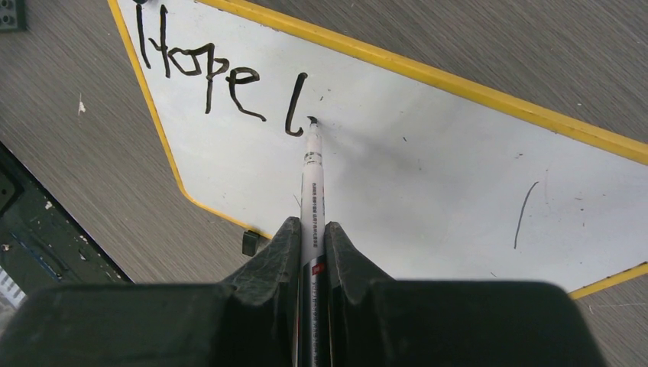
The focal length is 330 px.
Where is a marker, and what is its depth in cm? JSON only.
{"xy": [315, 351], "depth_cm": 9.5}
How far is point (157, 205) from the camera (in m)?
0.35
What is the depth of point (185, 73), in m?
0.19
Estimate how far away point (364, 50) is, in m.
0.14
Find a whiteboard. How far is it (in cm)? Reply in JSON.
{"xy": [437, 164], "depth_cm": 17.3}
